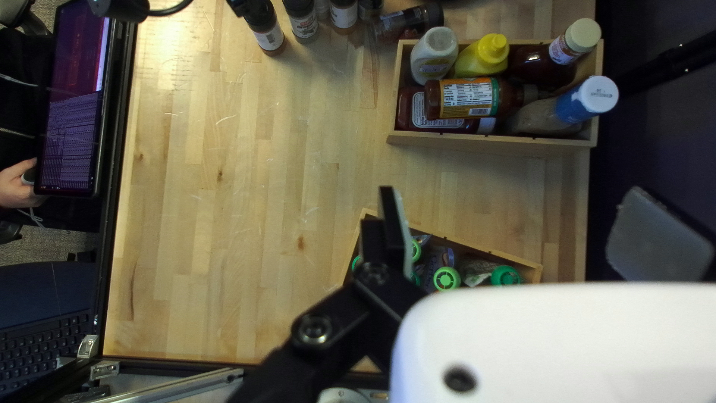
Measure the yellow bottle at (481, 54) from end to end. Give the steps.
Physical size ≈ 6.7 cm
Endpoints: (457, 58), (508, 51)
Size in the image = √((508 - 457)² + (58 - 51)²) = 51 px
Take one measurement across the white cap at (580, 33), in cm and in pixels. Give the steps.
Physical size ≈ 3.5 cm
Endpoints: (569, 26), (596, 43)
Size in the image = √((596 - 569)² + (43 - 26)²) = 32 px
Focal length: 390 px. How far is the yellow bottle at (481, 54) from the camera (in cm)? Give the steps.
Depth = focal length × physical size / size in the image = 390 × 6.7 / 51 = 51.2 cm
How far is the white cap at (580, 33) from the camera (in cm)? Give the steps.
Depth = focal length × physical size / size in the image = 390 × 3.5 / 32 = 42.7 cm
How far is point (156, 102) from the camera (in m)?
0.65
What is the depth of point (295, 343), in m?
0.10
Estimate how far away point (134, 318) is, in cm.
63.0
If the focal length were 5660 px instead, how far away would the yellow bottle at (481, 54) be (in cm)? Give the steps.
Depth = focal length × physical size / size in the image = 5660 × 6.7 / 51 = 743.6 cm
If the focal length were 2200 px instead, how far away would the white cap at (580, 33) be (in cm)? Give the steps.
Depth = focal length × physical size / size in the image = 2200 × 3.5 / 32 = 240.6 cm
